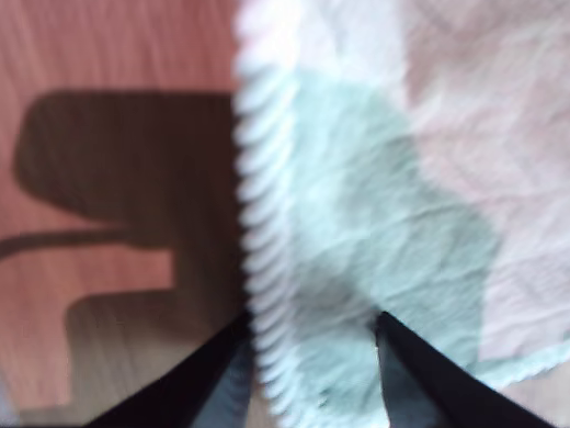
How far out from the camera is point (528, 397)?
0.552 ft

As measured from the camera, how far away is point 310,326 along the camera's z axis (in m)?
0.131

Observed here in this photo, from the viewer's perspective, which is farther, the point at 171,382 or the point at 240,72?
the point at 240,72

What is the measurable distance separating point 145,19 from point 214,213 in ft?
0.148

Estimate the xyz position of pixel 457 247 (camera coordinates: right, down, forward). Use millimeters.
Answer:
(50, 10, 140)

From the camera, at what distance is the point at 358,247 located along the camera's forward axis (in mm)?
129

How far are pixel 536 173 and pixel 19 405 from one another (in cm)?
15.1

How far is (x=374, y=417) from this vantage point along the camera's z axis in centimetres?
14.6

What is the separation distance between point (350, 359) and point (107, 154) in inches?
3.28

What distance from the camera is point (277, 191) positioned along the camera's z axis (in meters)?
0.119

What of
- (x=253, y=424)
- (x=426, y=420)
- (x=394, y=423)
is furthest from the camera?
(x=253, y=424)

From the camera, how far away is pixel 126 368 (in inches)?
5.01

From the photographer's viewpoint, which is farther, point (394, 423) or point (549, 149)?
point (549, 149)

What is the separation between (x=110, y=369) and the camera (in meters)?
0.126

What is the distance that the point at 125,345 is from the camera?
4.94 inches

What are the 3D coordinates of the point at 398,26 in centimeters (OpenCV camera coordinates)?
(2.6, -4.3, 11.6)

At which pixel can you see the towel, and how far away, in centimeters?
(476, 101), 12.8 centimeters

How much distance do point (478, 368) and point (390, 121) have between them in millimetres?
90
